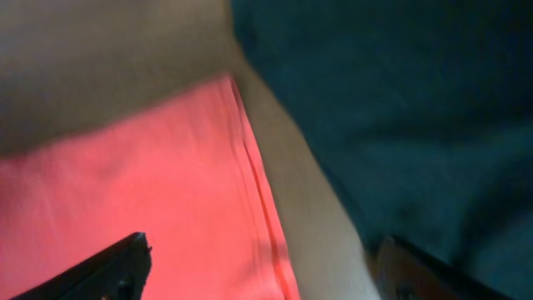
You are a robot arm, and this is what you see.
How much farther forward along the tool axis is the red cloth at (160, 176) than the fingertips in cm?
=> 13.1
Left or right: which way must the jaws travel to line up with the black garment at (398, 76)?
=> right
gripper cam: up or down to line up with the black garment?
=> up
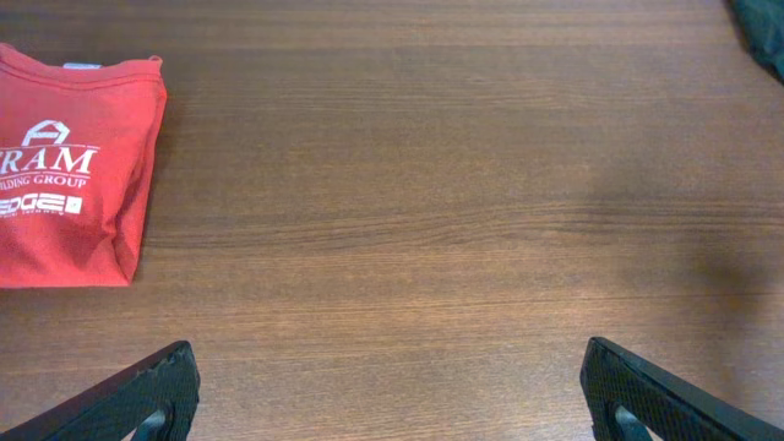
How much farther forward along the tool axis is the red cloth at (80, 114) than the fingertips in cm?
=> 31.7
Left or right: which way must the jaws travel to line up with the red cloth?
=> left
